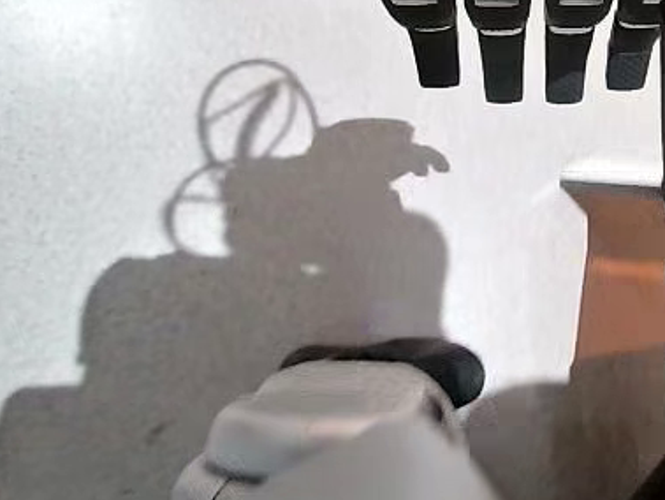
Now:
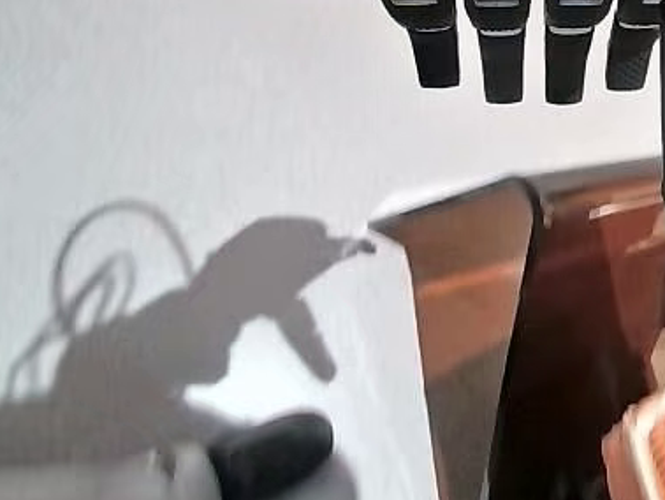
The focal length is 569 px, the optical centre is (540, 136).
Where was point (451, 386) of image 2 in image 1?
[600, 369]
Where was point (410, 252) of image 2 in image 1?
[591, 222]
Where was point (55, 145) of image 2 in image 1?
[319, 22]
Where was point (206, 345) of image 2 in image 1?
[395, 248]
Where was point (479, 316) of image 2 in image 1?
[641, 308]
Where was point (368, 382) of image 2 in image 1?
[523, 335]
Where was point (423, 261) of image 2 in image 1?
[601, 235]
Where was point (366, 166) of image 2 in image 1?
[573, 122]
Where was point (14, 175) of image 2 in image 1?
[282, 40]
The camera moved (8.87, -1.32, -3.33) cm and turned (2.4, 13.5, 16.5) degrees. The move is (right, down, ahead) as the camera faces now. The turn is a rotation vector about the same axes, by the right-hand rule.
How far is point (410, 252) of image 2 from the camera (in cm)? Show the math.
In image 1: (591, 222)
Lens distortion: small
Corrected for the turn = (591, 222) rotated by (-2.4, -13.5, -16.5) degrees = (484, 248)
Shift in x = 484 - 410 = 74 px
Pixels from centre = 484 - 540 = -56 px
Depth = (focal length × move right - pixels from centre × move ahead) / shift = (569 × 8.87 - (-56) × (-3.33)) / 74 = (5047.03 - 186.48) / 74 = 4860.55 / 74 = 65.7 cm
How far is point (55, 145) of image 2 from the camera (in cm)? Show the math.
In image 1: (319, 22)
Lens distortion: small
Corrected for the turn = (319, 22) rotated by (-2.4, -13.5, -16.5) degrees = (125, 129)
Shift in x = 125 - 55 = 70 px
Pixels from centre = 125 - 540 = -415 px
Depth = (focal length × move right - pixels from centre × move ahead) / shift = (569 × 8.87 - (-415) × (-3.33)) / 70 = (5047.03 - 1381.95) / 70 = 3665.08 / 70 = 52.4 cm
